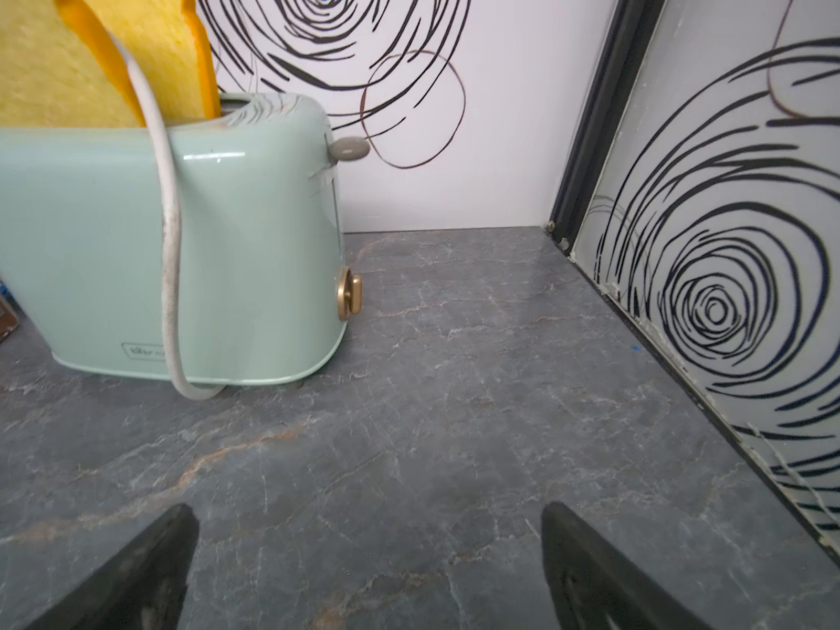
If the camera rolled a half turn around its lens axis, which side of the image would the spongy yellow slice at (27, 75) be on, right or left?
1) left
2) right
2)
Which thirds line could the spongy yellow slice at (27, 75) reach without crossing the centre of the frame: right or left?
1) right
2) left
2)
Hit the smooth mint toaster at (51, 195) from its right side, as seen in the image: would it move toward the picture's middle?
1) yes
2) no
2)
